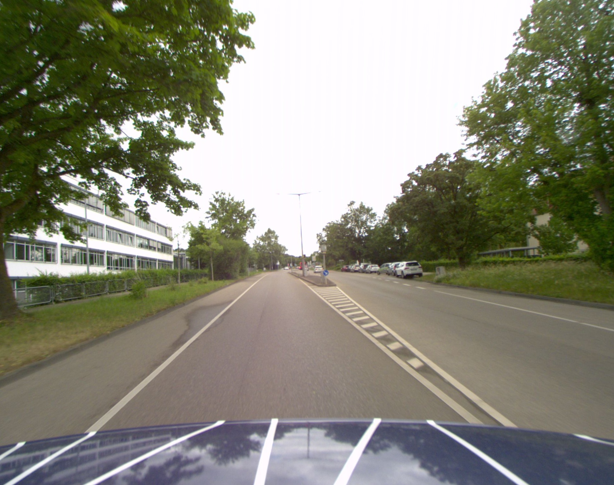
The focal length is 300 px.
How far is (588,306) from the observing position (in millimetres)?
10772

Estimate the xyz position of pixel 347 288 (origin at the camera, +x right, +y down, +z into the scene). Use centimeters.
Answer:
(263, 315, 2083)

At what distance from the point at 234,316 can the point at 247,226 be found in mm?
34627

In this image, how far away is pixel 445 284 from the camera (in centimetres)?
2108

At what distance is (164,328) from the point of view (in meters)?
8.12

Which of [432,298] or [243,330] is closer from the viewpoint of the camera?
[243,330]

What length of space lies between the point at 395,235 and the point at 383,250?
1362cm

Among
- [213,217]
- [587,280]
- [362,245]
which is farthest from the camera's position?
[362,245]

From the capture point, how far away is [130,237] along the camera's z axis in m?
46.8

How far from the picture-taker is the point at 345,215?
228 feet

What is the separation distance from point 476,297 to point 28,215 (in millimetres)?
18110

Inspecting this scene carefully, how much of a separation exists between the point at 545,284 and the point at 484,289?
3.14 meters

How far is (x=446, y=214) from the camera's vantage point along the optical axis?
25728mm

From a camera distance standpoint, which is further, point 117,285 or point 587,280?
point 117,285

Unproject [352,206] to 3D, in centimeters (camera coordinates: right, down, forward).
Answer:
(992, -816, 7355)

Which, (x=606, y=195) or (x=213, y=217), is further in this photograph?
(x=213, y=217)

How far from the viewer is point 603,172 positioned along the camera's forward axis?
1384 cm

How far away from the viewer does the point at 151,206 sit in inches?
470

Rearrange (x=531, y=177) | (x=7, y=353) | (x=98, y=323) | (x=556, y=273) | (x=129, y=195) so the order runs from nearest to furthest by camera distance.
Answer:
(x=7, y=353), (x=98, y=323), (x=129, y=195), (x=556, y=273), (x=531, y=177)

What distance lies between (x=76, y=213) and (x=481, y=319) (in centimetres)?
4151

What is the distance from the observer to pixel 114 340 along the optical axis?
6605 mm

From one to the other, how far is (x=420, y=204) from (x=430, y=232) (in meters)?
2.71

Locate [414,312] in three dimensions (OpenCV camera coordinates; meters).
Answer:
(3.58, 2.40, 10.65)
